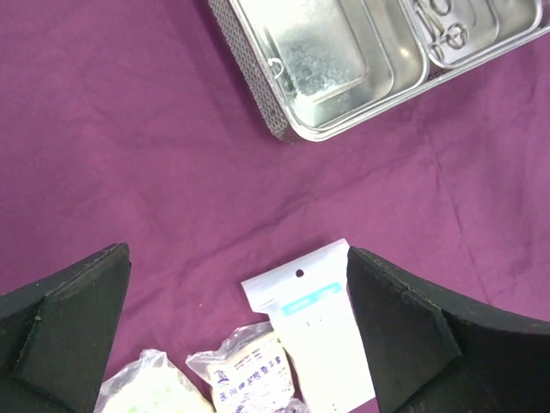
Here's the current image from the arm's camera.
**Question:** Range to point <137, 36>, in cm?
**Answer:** 33.6

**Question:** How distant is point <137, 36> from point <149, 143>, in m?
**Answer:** 0.100

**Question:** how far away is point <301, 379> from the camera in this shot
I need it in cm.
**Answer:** 34.8

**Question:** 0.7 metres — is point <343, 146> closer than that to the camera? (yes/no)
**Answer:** yes

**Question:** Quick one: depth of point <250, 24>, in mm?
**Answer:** 302

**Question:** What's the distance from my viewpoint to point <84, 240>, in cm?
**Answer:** 31.7

